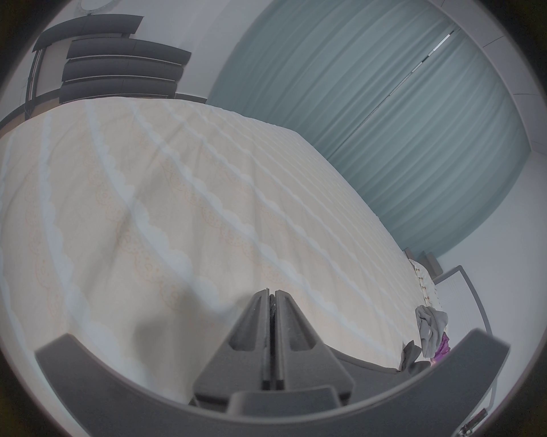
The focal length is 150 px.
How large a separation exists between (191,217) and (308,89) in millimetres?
1549

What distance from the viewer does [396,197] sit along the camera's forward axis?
112.3 centimetres

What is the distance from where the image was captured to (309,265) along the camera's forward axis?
189 mm

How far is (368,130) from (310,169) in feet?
3.365

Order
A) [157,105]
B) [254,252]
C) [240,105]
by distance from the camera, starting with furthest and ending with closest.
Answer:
1. [240,105]
2. [157,105]
3. [254,252]

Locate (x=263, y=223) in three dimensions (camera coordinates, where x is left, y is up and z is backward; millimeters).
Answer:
(12, -6, -185)

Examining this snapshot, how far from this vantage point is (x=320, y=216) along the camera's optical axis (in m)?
0.300

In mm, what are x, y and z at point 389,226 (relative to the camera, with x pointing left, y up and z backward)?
(-1191, -84, -1261)

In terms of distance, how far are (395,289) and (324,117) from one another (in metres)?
1.361

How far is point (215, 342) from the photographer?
80 mm

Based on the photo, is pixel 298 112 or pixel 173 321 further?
pixel 298 112

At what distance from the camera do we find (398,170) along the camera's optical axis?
1.021 m

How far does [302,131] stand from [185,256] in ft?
4.793

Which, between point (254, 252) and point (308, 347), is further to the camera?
point (254, 252)

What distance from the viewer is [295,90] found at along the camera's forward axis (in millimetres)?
1102

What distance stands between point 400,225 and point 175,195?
5.775 feet

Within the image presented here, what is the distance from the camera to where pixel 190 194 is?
144mm

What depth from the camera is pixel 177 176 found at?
146 mm

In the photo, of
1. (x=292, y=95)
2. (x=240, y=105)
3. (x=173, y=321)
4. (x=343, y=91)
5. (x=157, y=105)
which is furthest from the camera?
(x=240, y=105)

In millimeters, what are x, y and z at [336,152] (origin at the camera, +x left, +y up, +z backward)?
(-575, 596, -1199)

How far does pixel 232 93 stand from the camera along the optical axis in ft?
4.505

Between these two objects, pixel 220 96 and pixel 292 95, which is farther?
pixel 220 96

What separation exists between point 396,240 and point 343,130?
4.070 feet
